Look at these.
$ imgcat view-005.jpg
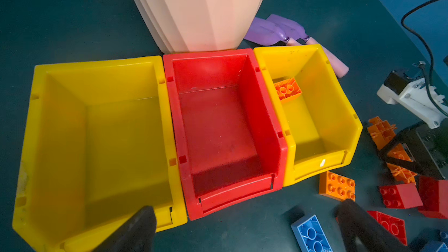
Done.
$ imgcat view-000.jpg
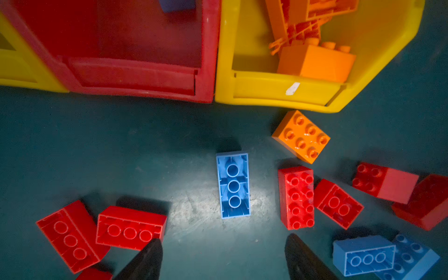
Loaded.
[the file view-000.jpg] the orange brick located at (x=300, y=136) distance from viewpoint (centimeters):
17
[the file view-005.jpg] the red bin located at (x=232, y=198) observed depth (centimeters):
22
